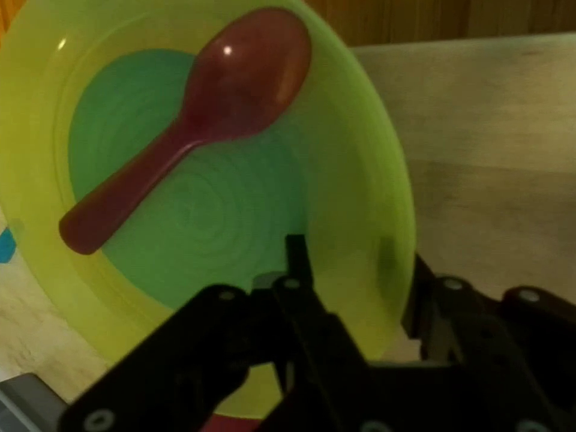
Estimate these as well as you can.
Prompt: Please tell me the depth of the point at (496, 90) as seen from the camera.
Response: 5.8 inches.

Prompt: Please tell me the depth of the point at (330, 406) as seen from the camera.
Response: 2.9 inches.

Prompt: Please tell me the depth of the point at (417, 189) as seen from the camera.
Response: 6.8 inches.

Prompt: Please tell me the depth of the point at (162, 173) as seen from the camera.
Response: 7.5 inches.

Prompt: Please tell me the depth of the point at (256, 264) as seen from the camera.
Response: 7.7 inches.

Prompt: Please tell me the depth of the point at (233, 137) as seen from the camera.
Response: 6.8 inches.

